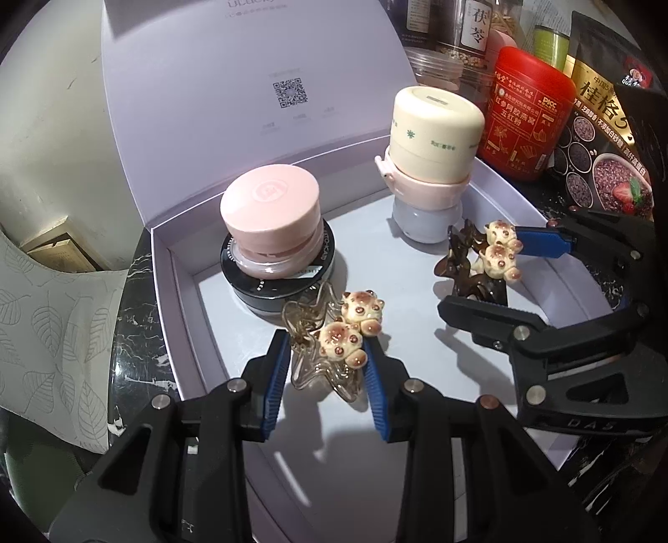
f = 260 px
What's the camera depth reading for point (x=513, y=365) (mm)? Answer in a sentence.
Seen from the camera, point (x=513, y=365) lies at a depth of 71 millimetres.
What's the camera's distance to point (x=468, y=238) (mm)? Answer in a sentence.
By my estimate, point (x=468, y=238) is 121 millimetres from the camera.
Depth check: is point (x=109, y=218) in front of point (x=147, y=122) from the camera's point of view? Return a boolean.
False
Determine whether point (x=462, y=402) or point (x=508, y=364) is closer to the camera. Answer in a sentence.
Between point (x=508, y=364) and point (x=462, y=402), the nearer to the camera turns out to be point (x=462, y=402).
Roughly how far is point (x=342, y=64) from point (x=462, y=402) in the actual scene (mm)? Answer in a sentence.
The real-world distance between point (x=342, y=64) and point (x=462, y=402) is approximately 199 millimetres.
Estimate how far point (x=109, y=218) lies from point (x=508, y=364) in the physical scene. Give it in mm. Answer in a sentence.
The distance separating point (x=508, y=364) and point (x=109, y=218) is roughly 708 millimetres.
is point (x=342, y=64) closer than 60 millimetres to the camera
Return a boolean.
False
